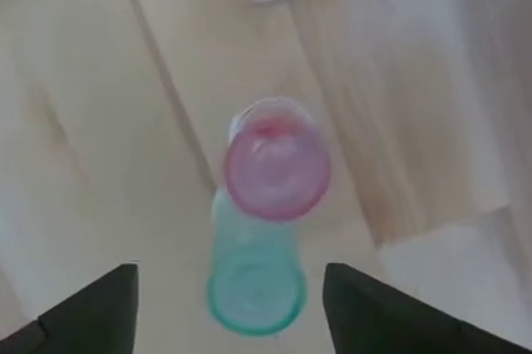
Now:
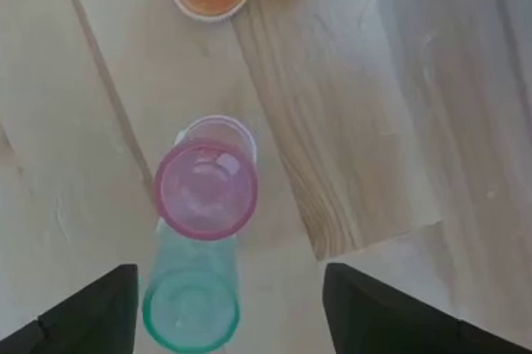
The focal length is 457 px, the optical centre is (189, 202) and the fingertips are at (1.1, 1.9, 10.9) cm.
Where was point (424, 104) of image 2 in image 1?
[494, 79]
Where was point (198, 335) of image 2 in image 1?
[260, 316]
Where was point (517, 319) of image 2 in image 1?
out of view
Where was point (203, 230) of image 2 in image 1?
[275, 209]
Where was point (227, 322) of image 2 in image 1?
[290, 303]
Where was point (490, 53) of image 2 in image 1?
out of view
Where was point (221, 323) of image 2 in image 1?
[284, 305]
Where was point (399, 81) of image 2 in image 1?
[466, 56]
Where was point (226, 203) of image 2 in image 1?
[295, 184]
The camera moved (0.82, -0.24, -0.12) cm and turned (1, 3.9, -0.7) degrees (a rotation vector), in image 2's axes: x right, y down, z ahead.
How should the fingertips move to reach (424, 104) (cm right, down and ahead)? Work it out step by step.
In image 1: (494, 79)
Lens distortion: small
With the camera's turn undone = (494, 79) rotated by (-1, -3.9, 0.7) degrees = (451, 96)
Disparity in x = 451 - 424 = 27 px
Pixels from centre = 451 - 189 = 262 px
Depth = (focal length * move right - pixels from centre * move ahead) / disparity = (457 * 0.82 - 262 * (-0.12)) / 27 = (374.74 - (-31.44)) / 27 = 406.18 / 27 = 15.0 cm
Right of the camera = (x - centre x) * depth / focal length = (424 - 189) * 15.0 / 457 = 7.7 cm
Down from the camera = (y - centre y) * depth / focal length = (104 - 202) * 15.0 / 457 = -3.2 cm
From the fingertips = (right, down, depth) - fingertips = (7.7, -3.2, 15.0) - (1.1, 1.9, 10.9) = (6.6, -5.1, 4.1) cm
Is that point where the fingertips would close? no
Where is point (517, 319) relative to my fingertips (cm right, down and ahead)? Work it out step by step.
In image 1: out of view, so can't triangulate
Estimated depth: about 15.9 cm
Right of the camera: about 11.6 cm
Down from the camera: about 4.1 cm
From the fingertips = (right, down, depth) - fingertips = (11.6, 4.1, 15.9) - (1.1, 1.9, 10.9) = (10.5, 2.2, 5.0) cm
Is that point where the fingertips would close? no
